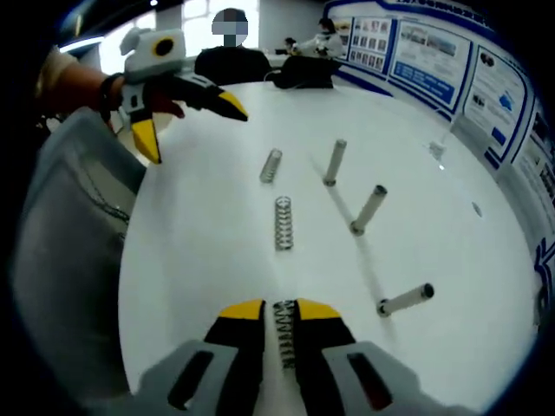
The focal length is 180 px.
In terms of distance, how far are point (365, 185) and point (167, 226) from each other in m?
0.238

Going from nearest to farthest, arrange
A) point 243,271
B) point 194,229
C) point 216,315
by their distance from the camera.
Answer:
point 216,315 → point 243,271 → point 194,229

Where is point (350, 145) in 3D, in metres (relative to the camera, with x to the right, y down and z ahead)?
(0.118, -0.117, 0.275)

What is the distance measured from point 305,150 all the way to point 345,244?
0.154m

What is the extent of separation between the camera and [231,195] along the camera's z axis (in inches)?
7.58

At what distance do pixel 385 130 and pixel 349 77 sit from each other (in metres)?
3.558

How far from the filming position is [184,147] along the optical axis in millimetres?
253

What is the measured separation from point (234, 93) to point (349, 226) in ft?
1.669

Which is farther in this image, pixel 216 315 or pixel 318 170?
pixel 318 170

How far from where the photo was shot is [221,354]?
0.159 ft

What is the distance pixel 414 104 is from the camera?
1572 mm

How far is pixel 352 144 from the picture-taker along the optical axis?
0.909 feet

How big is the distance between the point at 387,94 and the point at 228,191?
9.994ft

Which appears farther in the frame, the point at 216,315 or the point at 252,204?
the point at 252,204

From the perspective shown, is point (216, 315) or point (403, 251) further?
point (403, 251)

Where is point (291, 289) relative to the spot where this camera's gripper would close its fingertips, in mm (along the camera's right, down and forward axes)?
(5, -2, 11)

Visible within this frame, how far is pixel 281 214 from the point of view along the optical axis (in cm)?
17.2

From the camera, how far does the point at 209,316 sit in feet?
0.386

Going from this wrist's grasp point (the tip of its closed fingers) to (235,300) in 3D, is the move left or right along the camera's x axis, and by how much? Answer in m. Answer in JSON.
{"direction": "left", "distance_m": 0.039}

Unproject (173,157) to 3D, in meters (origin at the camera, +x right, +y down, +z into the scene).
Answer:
(-0.166, -0.089, 0.237)

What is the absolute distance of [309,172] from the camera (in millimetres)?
223

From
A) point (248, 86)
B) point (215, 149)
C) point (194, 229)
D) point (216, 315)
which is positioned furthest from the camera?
point (248, 86)

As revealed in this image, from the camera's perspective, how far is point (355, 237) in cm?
16.8

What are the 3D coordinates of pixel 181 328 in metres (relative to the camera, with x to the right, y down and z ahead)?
(-0.078, 0.090, 0.108)

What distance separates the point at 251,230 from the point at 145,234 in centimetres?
11.9

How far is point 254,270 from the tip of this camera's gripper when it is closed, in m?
0.035

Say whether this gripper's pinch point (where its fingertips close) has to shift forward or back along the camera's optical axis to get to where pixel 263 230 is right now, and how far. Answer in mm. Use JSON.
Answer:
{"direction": "forward", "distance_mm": 43}
